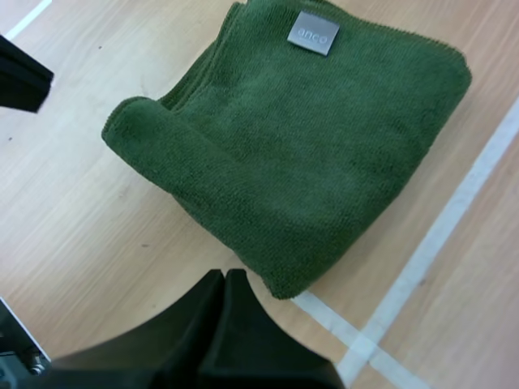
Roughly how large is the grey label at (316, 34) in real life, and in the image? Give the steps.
True size ≈ 3.1 cm
Edges: (294, 25), (332, 41)
Size in pixels = √((332 - 294)² + (41 - 25)²) = 41 px
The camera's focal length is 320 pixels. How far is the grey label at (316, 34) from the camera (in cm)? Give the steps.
Distance = focal length × true size / size in pixels = 320 × 3.1 / 41 = 24.2 cm
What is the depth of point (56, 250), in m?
0.245
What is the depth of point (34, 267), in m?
0.243
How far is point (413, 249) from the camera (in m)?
0.206
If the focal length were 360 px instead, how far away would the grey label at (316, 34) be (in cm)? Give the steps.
Distance = focal length × true size / size in pixels = 360 × 3.1 / 41 = 27.2 cm
